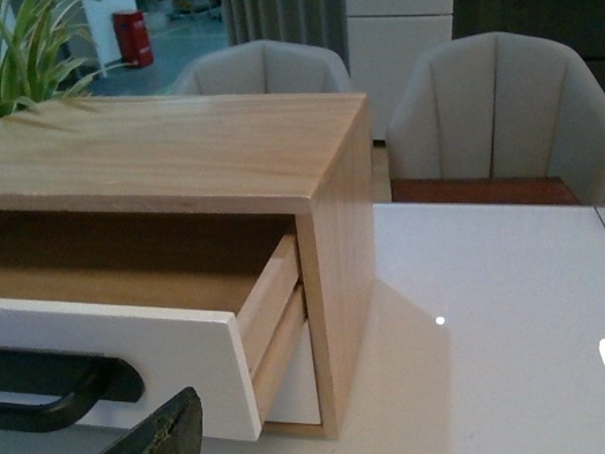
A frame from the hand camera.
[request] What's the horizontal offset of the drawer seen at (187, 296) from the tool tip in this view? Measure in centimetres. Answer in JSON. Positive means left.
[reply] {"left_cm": 14.9}
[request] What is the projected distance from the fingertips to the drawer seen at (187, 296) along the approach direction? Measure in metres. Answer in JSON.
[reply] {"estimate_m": 0.262}
